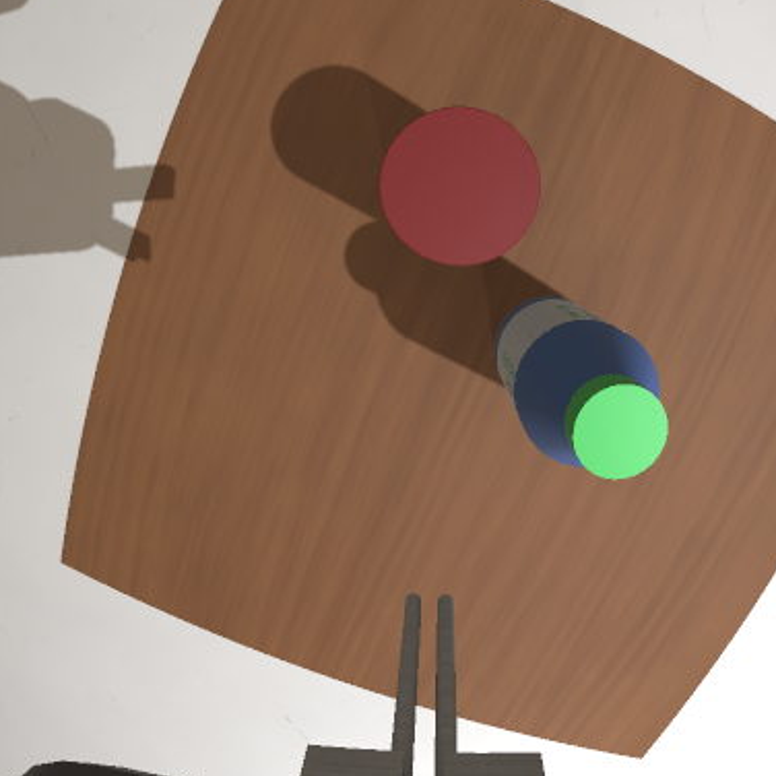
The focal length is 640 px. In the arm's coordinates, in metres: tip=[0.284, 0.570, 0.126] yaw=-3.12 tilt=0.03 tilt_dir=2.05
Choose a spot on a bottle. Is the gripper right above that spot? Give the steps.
Bottle: at (580, 386)
Spot straight below the gripper: (430, 382)
Offset right in the image ≈ 0.047 m
Offset up in the image ≈ 0.028 m
Image right, in the arm's axes = (cos(yaw), sin(yaw)) = (cos(-3.12), sin(-3.12)) = (-1.000, -0.022)
Image up, in the arm's axes = (-sin(yaw), cos(yaw)) = (0.022, -1.000)
Move = offset right × image right + offset up × image up = 0.047 × (-1.000, -0.022) + 0.028 × (0.022, -1.000) = (-0.046, -0.029) m
New position = tip + move = (0.284, 0.570) + (-0.046, -0.029) = (0.238, 0.541) m
Length of the move = √((-0.046)² + (-0.029)²) = 0.054 m
Lined up (within 0.02 m)? 0.054 ≥ 0.02, so no
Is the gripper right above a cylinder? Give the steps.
Cylinder: at (459, 186)
Spot straight below the gripper: (430, 382)
Offset right in the image ≈ 0.007 m
Offset up in the image ≈ 0.089 m
Image right, in the arm's axes = (cos(yaw), sin(yaw)) = (cos(-3.12), sin(-3.12)) = (-1.000, -0.022)
Image up, in the arm's axes = (-sin(yaw), cos(yaw)) = (0.022, -1.000)
Move = offset right × image right + offset up × image up = 0.007 × (-1.000, -0.022) + 0.089 × (0.022, -1.000) = (-0.005, -0.089) m
New position = tip + move = (0.284, 0.570) + (-0.005, -0.089) = (0.279, 0.481) m
Length of the move = √((-0.005)² + (-0.089)²) = 0.089 m
Lined up (within 0.02 m)? 0.089 ≥ 0.02, so no
